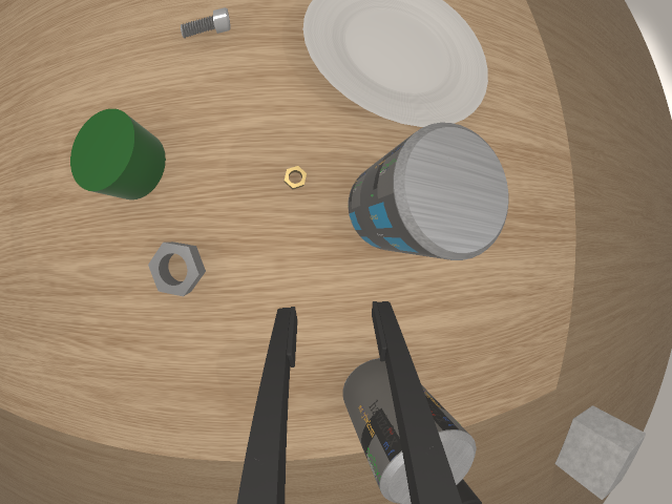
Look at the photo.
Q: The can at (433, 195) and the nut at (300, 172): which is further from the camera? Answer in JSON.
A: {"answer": "nut"}
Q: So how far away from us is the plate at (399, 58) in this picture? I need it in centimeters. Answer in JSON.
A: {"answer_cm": 23.4}
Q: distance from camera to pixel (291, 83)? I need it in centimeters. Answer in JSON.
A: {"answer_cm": 22.3}
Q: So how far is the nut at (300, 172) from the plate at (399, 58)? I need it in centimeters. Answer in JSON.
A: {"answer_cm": 15.5}
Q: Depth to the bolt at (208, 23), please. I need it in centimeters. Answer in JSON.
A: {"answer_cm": 18.7}
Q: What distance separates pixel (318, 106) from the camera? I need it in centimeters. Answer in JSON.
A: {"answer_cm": 22.8}
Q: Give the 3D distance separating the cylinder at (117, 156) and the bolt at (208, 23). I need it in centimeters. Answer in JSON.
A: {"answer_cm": 15.2}
